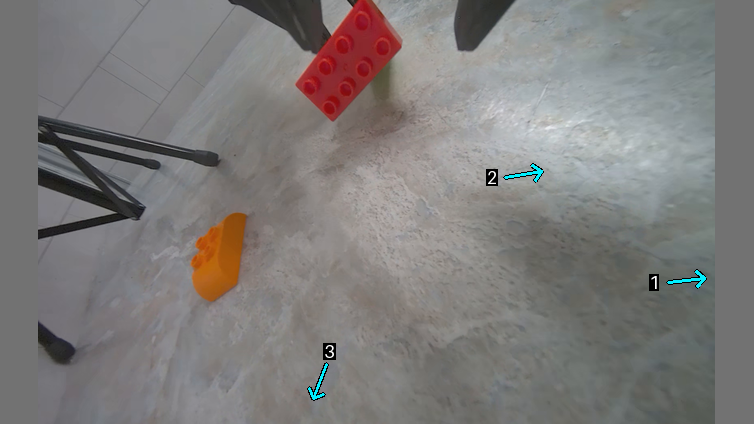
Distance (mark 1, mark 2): 5 cm
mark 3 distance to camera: 13 cm
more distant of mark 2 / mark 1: mark 2
